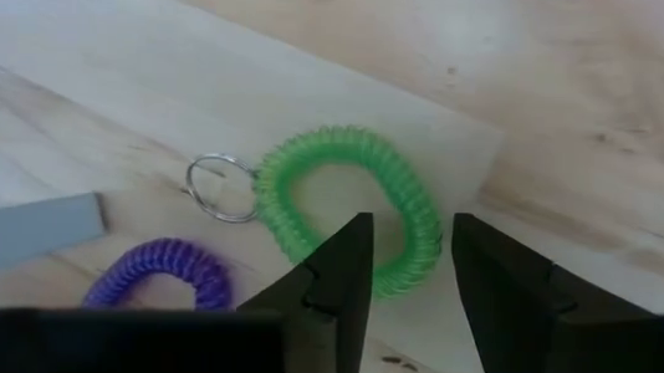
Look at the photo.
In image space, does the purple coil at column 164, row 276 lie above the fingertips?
No
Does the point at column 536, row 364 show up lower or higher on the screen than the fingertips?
Lower
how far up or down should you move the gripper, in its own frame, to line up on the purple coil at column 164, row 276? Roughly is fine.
Down 2 cm
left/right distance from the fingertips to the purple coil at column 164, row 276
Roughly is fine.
Left 7 cm
